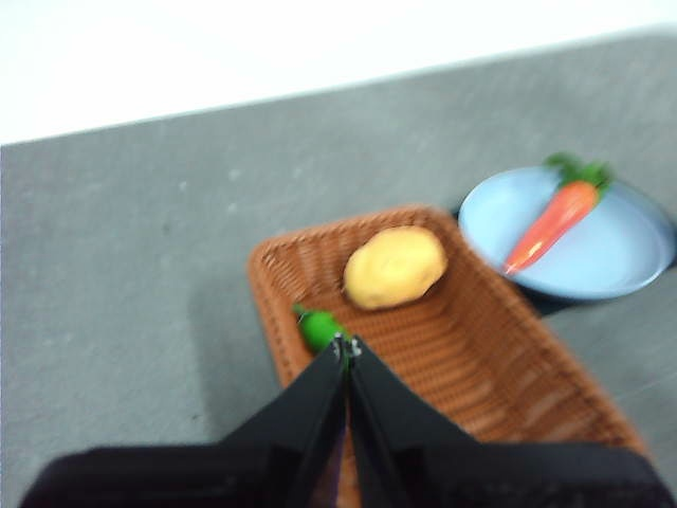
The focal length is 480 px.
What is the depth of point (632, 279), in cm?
46.1
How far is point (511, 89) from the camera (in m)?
0.792
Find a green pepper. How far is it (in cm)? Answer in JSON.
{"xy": [318, 327], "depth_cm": 38.3}
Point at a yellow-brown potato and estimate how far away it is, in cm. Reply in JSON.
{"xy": [394, 269], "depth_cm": 39.7}
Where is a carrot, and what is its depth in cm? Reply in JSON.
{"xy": [584, 184], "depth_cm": 53.2}
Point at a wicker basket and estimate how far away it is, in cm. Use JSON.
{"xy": [469, 346], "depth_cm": 40.4}
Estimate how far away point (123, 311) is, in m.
0.453
